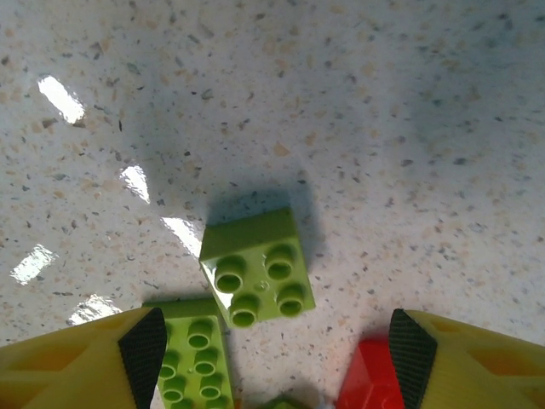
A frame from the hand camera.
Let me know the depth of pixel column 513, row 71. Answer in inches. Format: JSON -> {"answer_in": 3.9}
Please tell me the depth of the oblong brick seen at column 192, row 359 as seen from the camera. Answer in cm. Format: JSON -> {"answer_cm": 13.4}
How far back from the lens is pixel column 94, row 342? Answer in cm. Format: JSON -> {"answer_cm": 6.9}
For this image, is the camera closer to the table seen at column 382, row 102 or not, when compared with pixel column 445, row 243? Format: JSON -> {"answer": true}
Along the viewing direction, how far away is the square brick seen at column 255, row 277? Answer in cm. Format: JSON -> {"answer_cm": 10.4}
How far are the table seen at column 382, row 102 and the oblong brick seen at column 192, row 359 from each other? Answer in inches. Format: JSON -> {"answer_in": 4.7}
